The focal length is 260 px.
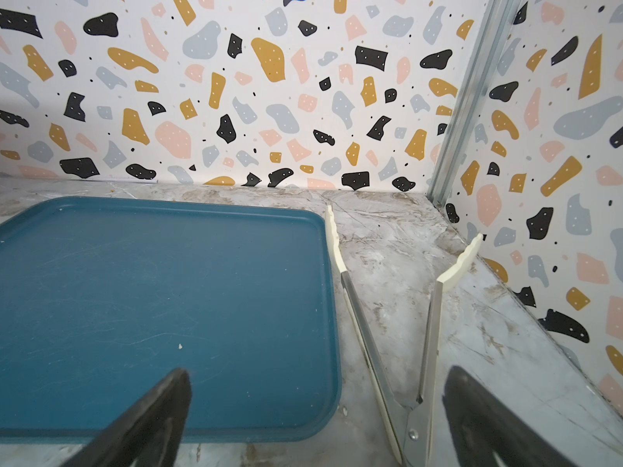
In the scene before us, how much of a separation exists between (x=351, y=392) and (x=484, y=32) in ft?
1.649

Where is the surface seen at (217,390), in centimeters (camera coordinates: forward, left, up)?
(19.0, 6.7, -10.5)

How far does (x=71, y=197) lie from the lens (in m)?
0.367

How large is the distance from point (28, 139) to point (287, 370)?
563 mm

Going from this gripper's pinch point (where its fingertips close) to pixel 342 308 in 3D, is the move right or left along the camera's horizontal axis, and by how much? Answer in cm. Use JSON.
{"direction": "right", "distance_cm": 3.0}

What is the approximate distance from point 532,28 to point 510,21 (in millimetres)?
40

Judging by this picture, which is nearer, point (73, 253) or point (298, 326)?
point (298, 326)

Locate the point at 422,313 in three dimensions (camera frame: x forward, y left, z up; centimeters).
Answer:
(26.6, -11.4, -7.7)

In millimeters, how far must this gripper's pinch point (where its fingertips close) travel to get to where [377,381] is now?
113

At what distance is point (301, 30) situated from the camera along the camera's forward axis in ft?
1.271

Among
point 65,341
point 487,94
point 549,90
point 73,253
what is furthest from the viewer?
point 487,94

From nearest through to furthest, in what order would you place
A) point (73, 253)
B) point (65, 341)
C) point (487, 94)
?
point (65, 341) → point (73, 253) → point (487, 94)

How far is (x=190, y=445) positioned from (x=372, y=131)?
0.463 meters

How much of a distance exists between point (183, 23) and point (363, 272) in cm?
41.2

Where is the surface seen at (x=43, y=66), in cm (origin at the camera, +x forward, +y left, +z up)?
(39.3, 39.4, 23.0)

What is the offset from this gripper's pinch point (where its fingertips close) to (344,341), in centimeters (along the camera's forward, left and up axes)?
(13.9, -2.8, -4.1)

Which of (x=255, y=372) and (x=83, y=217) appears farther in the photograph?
(x=83, y=217)

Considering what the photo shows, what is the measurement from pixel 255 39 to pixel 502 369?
484 millimetres

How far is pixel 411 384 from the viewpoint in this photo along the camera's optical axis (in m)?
0.208

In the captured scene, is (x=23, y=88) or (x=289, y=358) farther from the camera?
(x=23, y=88)

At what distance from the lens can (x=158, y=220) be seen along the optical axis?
349 mm

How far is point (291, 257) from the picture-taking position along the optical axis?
31.2 cm

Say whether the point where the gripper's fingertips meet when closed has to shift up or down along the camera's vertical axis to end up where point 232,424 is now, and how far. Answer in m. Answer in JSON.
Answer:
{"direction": "down", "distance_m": 0.068}

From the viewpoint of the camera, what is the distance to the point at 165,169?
484mm

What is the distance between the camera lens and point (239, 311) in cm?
24.4

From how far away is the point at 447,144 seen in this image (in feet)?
1.557

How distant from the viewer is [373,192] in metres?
0.481
